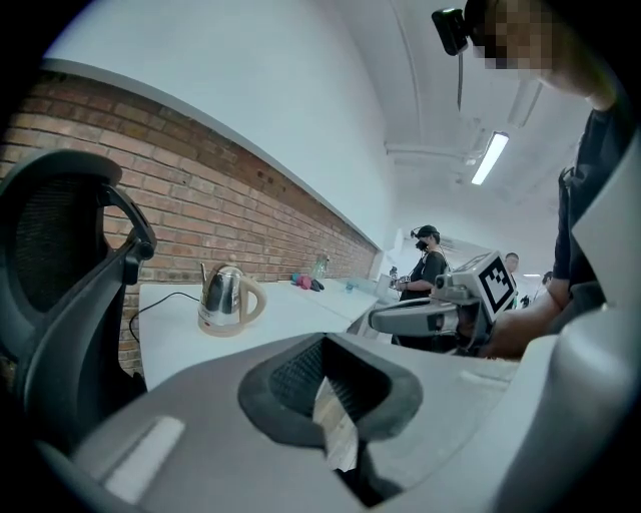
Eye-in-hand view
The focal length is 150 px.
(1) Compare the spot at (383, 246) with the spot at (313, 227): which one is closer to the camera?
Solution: Should be the spot at (313, 227).
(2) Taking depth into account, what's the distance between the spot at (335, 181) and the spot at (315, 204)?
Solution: approx 0.24 metres
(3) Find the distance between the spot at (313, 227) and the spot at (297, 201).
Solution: About 0.30 metres.
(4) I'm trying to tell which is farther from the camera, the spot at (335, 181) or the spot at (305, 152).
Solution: The spot at (335, 181) is deeper.
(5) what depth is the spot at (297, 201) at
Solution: Around 1.05 metres.
